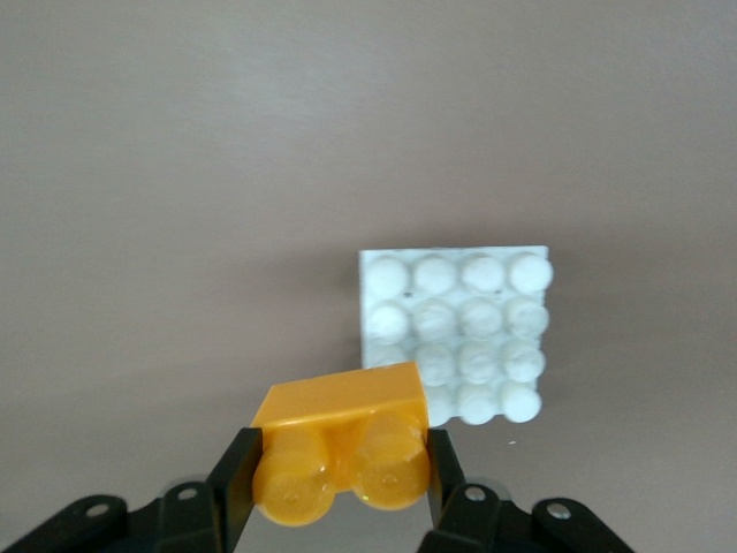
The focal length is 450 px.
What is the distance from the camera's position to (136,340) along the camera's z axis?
12.14 inches

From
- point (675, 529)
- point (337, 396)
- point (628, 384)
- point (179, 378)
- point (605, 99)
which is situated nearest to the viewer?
point (337, 396)

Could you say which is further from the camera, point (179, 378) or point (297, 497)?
point (179, 378)

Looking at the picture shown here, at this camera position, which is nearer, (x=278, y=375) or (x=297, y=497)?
(x=297, y=497)

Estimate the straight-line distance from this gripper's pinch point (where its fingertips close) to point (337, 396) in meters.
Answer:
0.020

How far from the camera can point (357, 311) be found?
0.315m

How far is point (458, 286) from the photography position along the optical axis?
302 mm

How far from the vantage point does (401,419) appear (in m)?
0.152

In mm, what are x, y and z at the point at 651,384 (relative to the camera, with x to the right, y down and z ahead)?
(217, 80, 344)

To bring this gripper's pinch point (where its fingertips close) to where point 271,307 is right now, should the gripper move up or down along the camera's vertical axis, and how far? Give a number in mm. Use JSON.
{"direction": "up", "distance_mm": 45}

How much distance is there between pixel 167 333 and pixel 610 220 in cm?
31.8

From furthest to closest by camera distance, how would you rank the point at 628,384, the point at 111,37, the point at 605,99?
the point at 628,384, the point at 605,99, the point at 111,37

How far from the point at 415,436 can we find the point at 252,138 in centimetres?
21.4

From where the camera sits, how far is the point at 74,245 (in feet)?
0.953

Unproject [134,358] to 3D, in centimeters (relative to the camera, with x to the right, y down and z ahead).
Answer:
(-16.7, 5.4, 31.2)

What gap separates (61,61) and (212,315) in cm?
17.7

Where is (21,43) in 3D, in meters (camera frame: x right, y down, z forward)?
(-0.205, -0.140, 0.260)

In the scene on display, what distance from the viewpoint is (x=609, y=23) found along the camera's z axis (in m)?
0.277

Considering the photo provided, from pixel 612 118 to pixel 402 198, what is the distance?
0.483 feet

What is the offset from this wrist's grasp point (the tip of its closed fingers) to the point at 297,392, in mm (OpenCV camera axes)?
(-19, -19, 11)

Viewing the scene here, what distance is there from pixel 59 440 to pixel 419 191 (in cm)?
31.5

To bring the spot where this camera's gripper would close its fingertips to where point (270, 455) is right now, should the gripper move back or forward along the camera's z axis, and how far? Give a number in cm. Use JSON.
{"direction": "back", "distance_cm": 2.2}

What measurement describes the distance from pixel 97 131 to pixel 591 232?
1.085ft

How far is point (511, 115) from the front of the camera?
0.941ft

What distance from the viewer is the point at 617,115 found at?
29.1 centimetres

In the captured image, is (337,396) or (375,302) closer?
(337,396)

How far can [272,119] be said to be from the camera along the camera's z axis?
0.279 metres
